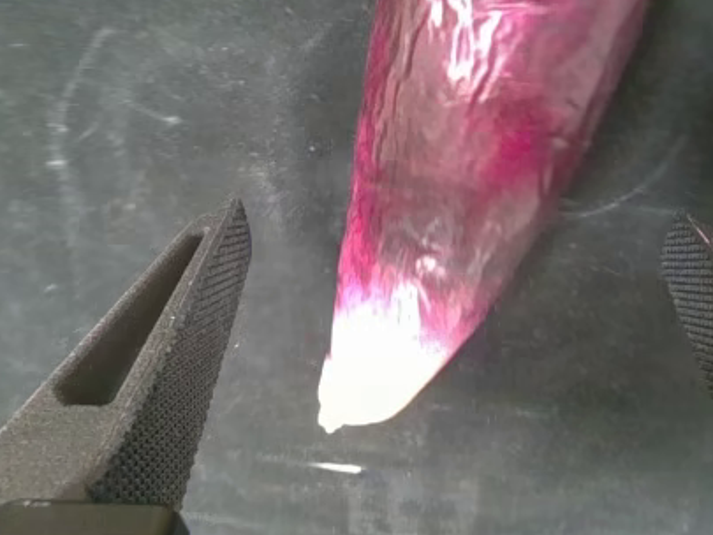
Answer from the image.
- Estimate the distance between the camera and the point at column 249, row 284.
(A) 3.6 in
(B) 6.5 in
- B
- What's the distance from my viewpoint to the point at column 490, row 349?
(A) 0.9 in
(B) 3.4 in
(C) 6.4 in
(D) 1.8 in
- C
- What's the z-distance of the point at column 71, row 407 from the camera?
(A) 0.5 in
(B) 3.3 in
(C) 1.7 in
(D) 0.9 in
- B
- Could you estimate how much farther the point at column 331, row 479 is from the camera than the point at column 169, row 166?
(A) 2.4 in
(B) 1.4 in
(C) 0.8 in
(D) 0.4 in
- A
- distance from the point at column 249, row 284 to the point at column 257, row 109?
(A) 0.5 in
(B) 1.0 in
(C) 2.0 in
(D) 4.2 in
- C
